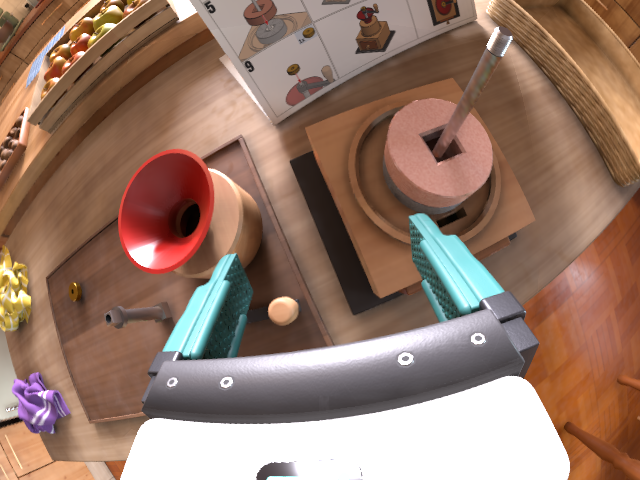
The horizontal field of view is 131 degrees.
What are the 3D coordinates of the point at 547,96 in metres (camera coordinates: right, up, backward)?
(0.368, 0.232, -0.303)

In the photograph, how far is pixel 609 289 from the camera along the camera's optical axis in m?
0.897

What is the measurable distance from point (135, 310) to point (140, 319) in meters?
0.012

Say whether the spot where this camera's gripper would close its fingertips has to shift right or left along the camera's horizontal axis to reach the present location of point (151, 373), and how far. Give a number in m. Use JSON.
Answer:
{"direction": "left", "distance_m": 0.062}

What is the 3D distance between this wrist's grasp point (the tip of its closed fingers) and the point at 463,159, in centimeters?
11.4

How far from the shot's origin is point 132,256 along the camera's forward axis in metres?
0.212

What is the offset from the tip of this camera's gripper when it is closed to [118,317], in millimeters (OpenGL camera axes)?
(-212, -71, -77)

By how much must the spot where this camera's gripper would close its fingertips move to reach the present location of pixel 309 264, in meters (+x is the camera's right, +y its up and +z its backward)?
(-0.015, -0.019, -0.162)

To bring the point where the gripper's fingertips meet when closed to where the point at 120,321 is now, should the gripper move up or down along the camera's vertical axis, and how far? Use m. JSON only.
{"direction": "down", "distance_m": 0.075}

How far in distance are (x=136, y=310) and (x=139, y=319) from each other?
0.011 meters

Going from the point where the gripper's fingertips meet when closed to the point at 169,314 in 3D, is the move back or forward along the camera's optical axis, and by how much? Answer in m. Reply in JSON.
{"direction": "forward", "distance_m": 0.161}

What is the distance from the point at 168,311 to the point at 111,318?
96 mm

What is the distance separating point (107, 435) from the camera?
0.318 metres

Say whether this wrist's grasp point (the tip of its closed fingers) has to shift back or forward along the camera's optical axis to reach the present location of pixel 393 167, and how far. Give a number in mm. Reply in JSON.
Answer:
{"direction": "forward", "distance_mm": 26}

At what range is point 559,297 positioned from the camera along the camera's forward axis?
95.1 cm

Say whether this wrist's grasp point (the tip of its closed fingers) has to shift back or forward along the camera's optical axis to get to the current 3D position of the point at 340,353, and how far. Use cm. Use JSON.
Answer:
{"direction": "back", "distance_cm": 9.1}

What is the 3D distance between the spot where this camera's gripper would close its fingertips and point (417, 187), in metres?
0.075

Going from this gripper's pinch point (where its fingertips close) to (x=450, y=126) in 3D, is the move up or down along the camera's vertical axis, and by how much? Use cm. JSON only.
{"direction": "up", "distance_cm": 7.7}

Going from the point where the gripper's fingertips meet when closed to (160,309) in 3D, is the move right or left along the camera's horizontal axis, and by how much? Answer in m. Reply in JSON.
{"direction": "left", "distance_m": 0.203}

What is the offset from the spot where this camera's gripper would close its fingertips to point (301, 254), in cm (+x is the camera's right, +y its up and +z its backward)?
(-2.4, -0.7, -16.5)
